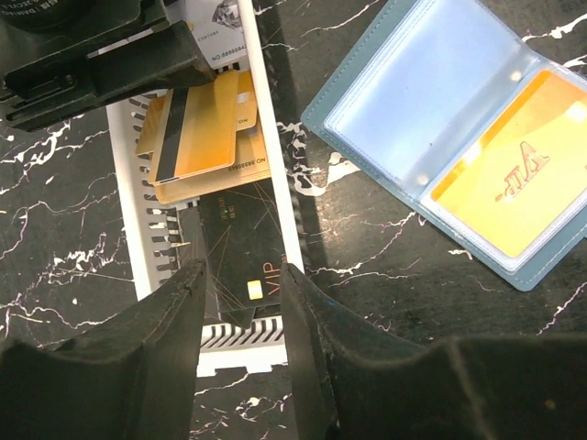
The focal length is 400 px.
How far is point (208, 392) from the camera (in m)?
0.277
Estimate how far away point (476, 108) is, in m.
0.213
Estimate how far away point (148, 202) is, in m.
0.265
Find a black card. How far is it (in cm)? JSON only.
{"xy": [238, 214], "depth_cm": 25.5}
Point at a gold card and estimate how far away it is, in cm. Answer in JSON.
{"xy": [560, 135], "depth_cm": 19.9}
